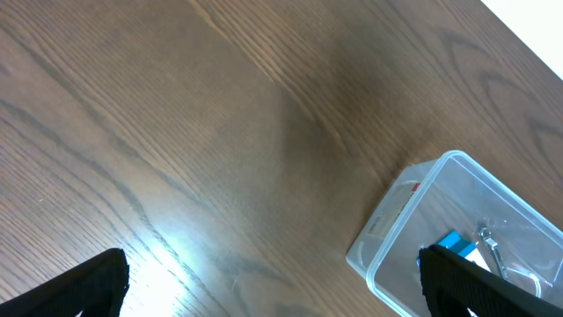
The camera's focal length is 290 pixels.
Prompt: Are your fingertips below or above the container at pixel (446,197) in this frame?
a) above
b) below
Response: b

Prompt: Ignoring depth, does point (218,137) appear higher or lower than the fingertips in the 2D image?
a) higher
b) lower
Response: a

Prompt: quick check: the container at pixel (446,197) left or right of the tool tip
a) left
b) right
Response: b

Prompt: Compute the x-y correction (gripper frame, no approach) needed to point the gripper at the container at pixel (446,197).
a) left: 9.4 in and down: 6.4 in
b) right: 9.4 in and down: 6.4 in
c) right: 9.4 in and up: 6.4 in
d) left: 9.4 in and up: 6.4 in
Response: b

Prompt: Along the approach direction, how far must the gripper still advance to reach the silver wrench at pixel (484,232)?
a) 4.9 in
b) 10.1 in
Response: b

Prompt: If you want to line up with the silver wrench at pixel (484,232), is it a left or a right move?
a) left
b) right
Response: b

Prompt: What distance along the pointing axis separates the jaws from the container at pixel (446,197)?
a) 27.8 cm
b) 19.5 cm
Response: a

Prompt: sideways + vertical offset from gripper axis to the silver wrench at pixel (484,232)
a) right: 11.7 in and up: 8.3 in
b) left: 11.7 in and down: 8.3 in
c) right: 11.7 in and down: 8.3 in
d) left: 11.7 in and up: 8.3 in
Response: c

